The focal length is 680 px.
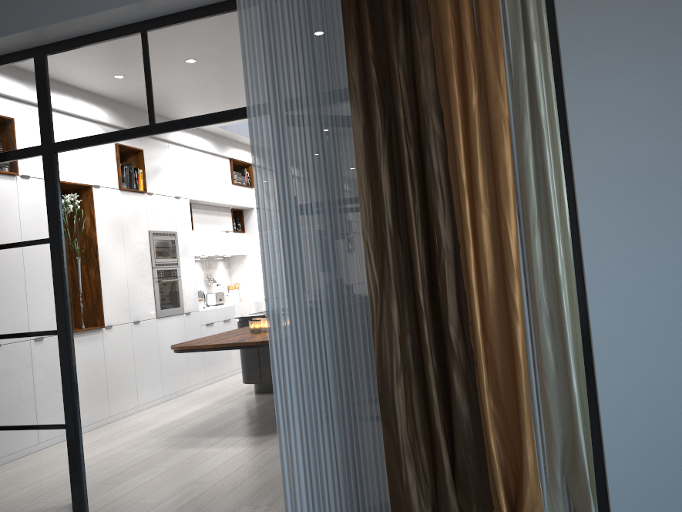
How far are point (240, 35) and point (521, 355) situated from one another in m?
1.89

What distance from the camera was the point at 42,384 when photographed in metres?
3.82

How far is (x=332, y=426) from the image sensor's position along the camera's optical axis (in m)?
3.03

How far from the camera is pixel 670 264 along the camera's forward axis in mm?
2651

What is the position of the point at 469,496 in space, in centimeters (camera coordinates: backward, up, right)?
(-276, -97, 52)

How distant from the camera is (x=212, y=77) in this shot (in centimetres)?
348

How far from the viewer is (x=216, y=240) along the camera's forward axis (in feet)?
32.0

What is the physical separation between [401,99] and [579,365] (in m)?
1.28

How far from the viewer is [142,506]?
4067 millimetres

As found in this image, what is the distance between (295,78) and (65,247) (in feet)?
5.46

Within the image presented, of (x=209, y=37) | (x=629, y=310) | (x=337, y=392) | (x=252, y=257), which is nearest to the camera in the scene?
(x=629, y=310)

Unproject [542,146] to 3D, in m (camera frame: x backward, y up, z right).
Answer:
(-2.68, 0.43, 0.78)

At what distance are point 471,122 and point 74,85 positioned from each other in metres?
2.25

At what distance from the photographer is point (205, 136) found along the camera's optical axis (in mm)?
9190

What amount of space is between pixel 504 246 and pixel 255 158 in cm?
119

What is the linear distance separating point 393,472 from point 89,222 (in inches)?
200

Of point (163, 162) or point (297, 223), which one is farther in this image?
point (163, 162)

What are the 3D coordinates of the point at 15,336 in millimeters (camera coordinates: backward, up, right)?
(-3866, -459, -1853)

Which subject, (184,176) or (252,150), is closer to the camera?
(252,150)

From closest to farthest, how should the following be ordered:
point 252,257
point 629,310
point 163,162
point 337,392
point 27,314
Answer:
1. point 629,310
2. point 337,392
3. point 27,314
4. point 163,162
5. point 252,257

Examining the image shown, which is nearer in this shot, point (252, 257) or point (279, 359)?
point (279, 359)

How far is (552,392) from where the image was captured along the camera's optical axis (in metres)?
2.70

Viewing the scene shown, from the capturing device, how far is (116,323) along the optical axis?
704 cm
